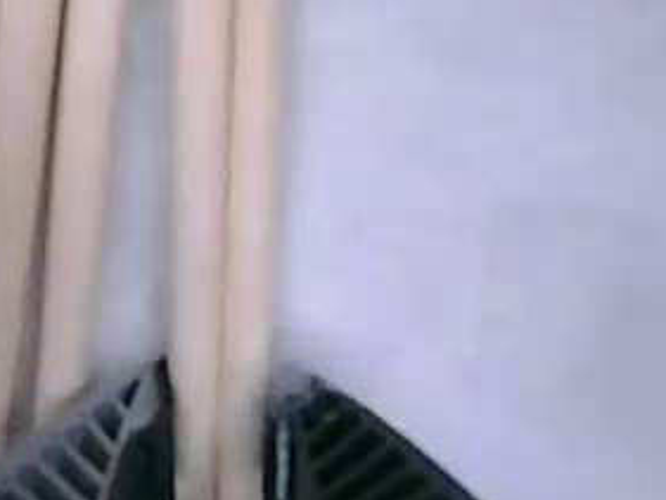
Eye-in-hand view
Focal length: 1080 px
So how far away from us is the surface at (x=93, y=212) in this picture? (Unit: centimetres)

Depth: 13.4 cm.

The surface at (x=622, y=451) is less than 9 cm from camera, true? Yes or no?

no

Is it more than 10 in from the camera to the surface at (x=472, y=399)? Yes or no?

no

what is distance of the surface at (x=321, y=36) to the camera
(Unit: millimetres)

Somewhere near 129 mm.

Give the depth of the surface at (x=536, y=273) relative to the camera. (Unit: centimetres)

Approximately 14.2 cm.

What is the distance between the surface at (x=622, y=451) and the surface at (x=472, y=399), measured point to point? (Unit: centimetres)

Estimated: 2.3 cm.

